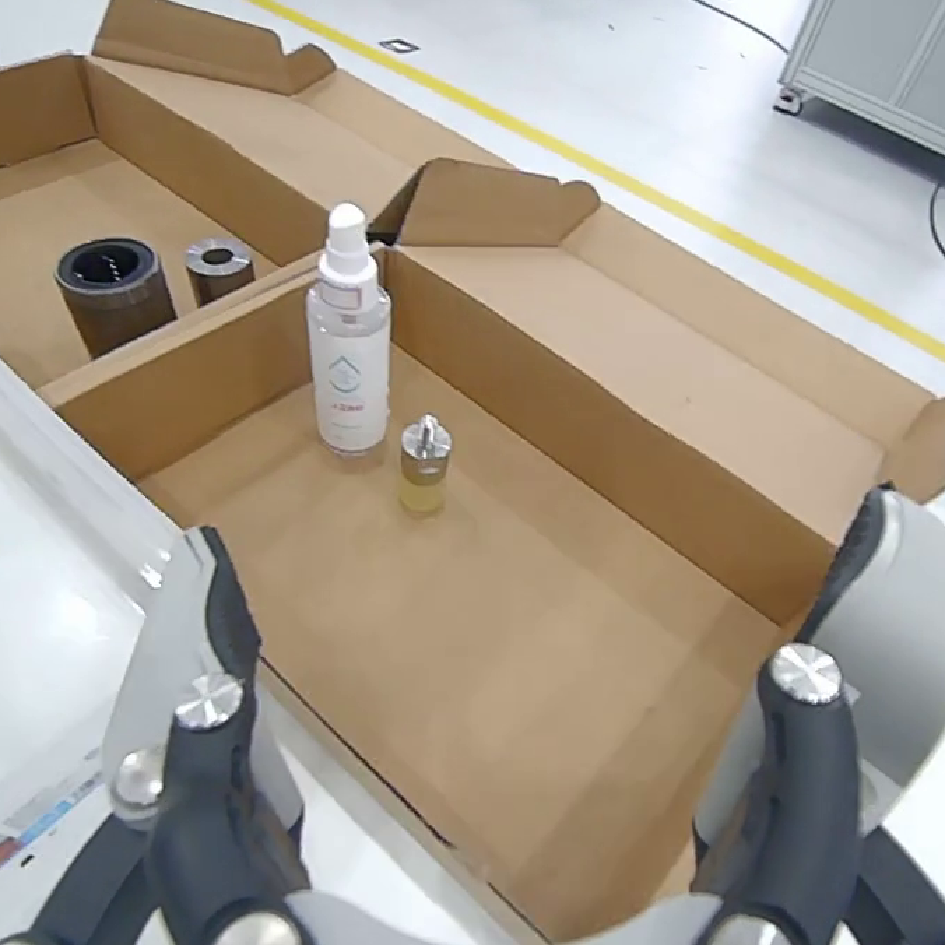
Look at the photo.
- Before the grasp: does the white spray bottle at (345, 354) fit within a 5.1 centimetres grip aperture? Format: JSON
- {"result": true}
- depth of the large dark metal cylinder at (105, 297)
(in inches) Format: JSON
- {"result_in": 13.2}
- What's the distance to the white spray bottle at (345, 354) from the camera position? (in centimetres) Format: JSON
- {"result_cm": 32.8}
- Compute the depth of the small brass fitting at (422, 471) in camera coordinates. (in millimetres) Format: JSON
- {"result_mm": 343}
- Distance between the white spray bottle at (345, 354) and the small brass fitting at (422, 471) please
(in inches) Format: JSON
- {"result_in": 2.7}
